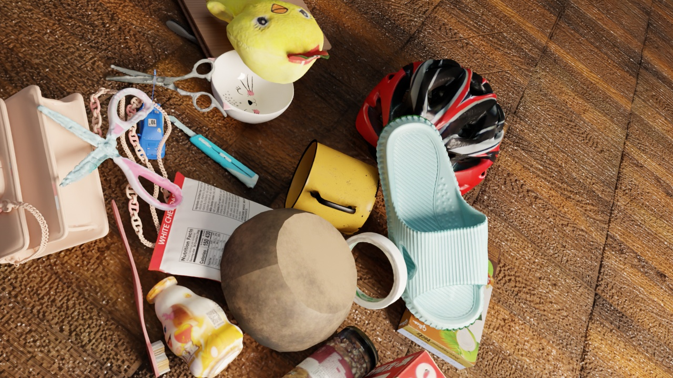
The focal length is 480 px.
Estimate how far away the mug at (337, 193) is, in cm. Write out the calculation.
Edges: (294, 173), (372, 208)
Physical size across the view ≈ 11.0 cm
Size in pixels = sqrt((372 - 294)^2 + (208 - 173)^2) = 85 px
Depth = focal length * physical size / size in pixels = 480 * 11.0 / 85 = 62.1 cm
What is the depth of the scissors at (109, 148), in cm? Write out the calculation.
Edges: (125, 88), (161, 210)
Physical size across the view ≈ 13.3 cm
Size in pixels = sqrt((161 - 125)^2 + (210 - 88)^2) = 127 px
Depth = focal length * physical size / size in pixels = 480 * 13.3 / 127 = 50.3 cm
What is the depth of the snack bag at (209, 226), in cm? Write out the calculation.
Edges: (214, 186), (179, 275)
Physical size across the view ≈ 11.2 cm
Size in pixels = sqrt((214 - 179)^2 + (275 - 186)^2) = 96 px
Depth = focal length * physical size / size in pixels = 480 * 11.2 / 96 = 56.0 cm
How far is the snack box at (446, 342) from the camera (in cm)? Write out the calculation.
Edges: (489, 260), (465, 368)
Physical size across the view ≈ 15.2 cm
Size in pixels = sqrt((489 - 465)^2 + (368 - 260)^2) = 111 px
Depth = focal length * physical size / size in pixels = 480 * 15.2 / 111 = 65.7 cm
